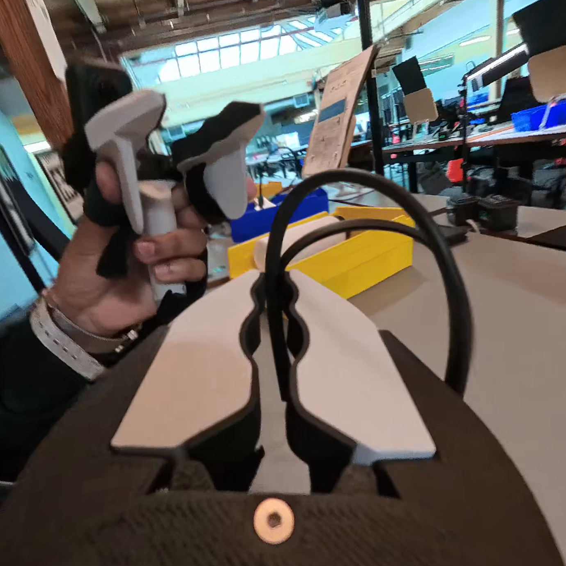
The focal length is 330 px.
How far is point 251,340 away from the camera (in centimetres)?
10.5

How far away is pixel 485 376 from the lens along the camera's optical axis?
0.335m

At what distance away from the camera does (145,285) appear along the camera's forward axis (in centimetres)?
24.6

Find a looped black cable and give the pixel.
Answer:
(452, 282)

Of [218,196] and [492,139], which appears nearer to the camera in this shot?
[218,196]

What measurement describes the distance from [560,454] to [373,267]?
353mm

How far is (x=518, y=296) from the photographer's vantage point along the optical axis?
0.448 m

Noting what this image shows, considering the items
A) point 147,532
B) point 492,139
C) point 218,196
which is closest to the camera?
point 147,532

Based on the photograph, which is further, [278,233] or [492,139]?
[492,139]

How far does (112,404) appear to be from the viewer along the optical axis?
0.071m

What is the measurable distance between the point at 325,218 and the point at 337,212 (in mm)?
87

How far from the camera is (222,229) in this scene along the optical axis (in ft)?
3.992

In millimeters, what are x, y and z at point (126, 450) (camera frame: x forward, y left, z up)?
(62, 30, -32)

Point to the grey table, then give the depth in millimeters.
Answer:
[564, 367], 322 millimeters

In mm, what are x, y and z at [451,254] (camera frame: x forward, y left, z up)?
(102, -51, 9)

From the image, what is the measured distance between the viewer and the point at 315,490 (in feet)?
0.854

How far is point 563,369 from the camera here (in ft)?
1.053

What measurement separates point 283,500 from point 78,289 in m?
0.231

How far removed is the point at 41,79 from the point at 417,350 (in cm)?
191.0
